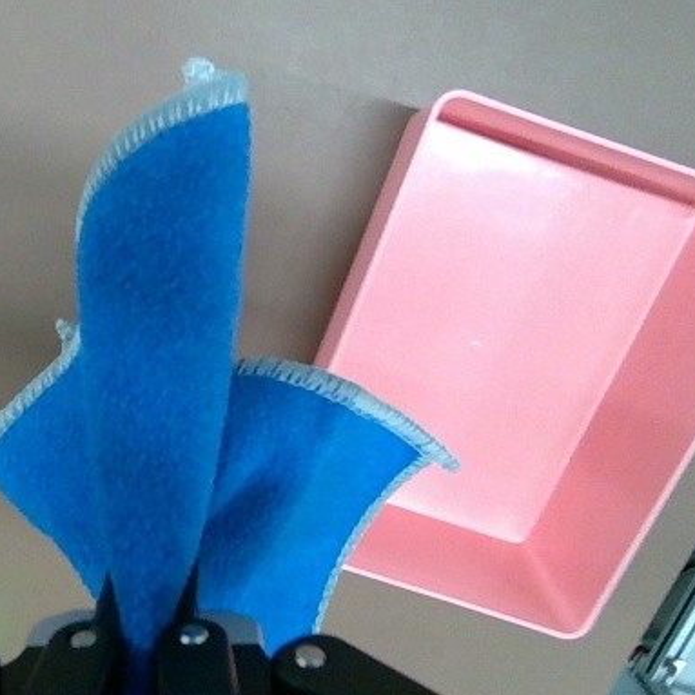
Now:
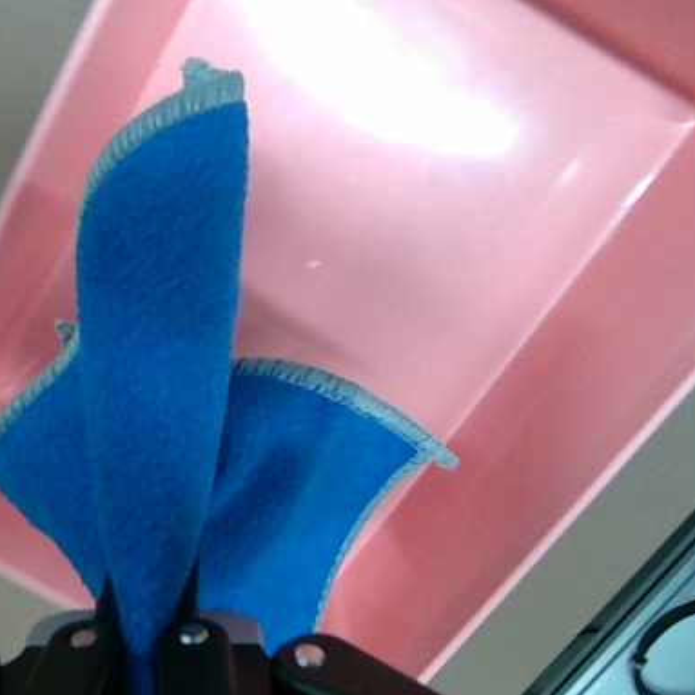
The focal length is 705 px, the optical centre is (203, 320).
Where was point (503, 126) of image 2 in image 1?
[579, 242]
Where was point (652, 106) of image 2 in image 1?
[667, 213]
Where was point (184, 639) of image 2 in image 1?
on the gripper
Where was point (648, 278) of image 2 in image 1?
[690, 320]
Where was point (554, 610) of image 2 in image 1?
[674, 534]
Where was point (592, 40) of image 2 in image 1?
[623, 185]
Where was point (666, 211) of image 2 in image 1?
[691, 276]
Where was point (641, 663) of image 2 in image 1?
out of view
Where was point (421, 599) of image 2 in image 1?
[594, 539]
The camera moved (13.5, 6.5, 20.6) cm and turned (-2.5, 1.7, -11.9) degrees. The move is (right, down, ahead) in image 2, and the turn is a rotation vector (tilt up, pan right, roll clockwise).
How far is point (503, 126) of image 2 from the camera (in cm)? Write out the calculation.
Match in image 1: (579, 242)
Lens distortion: small
With the camera's turn undone = (579, 242) rotated by (2.5, -1.7, 11.9) degrees = (565, 289)
Parallax in y = 289 - 126 = 163 px
Pixels from centre = 289 - 320 = -31 px
Depth = (focal length * move down - pixels from centre * move ahead) / parallax = (705 * 6.5 - (-31) * 20.6) / 163 = (4582.5 - (-638.6)) / 163 = 5221.1 / 163 = 32.0 cm
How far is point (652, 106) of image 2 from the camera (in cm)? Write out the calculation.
Match in image 1: (667, 213)
Lens distortion: small
With the camera's turn undone = (667, 213) rotated by (2.5, -1.7, 11.9) degrees = (655, 279)
Parallax in y = 279 - 106 = 173 px
Pixels from centre = 279 - 320 = -41 px
Depth = (focal length * move down - pixels from centre * move ahead) / parallax = (705 * 6.5 - (-41) * 20.6) / 173 = (4582.5 - (-844.6)) / 173 = 5427.1 / 173 = 31.4 cm
